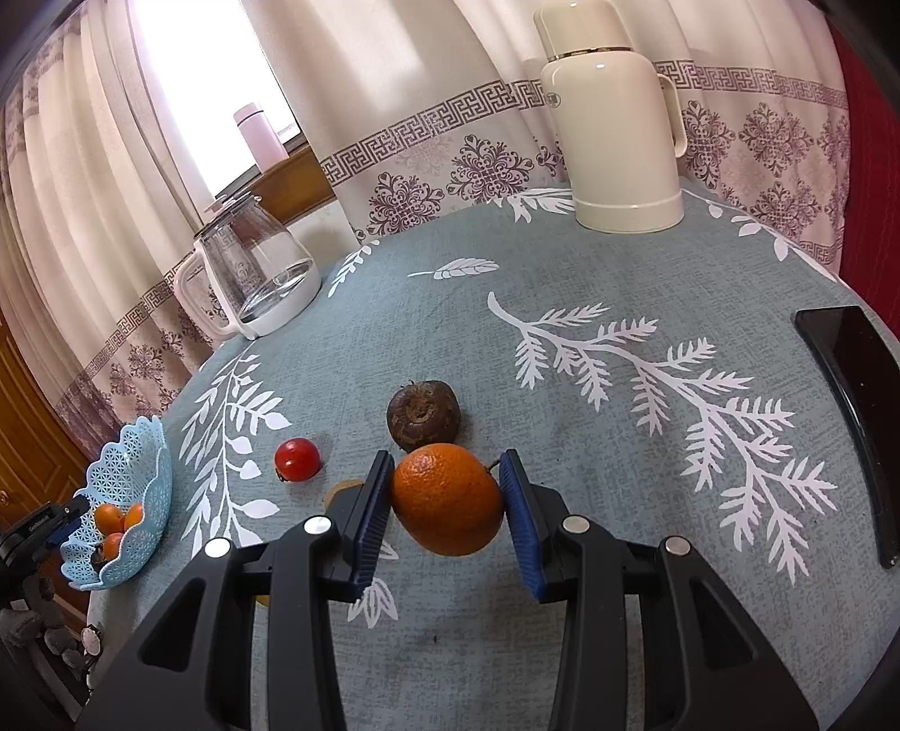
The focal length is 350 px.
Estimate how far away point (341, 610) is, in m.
0.129
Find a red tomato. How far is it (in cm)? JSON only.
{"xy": [297, 460], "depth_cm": 19.6}
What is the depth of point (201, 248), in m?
0.361
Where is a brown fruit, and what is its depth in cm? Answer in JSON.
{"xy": [423, 415], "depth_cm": 18.1}
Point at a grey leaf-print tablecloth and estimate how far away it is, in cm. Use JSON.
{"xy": [563, 270], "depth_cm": 26.4}
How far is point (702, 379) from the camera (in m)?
0.145
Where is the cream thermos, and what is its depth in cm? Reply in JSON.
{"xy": [613, 130], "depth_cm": 22.5}
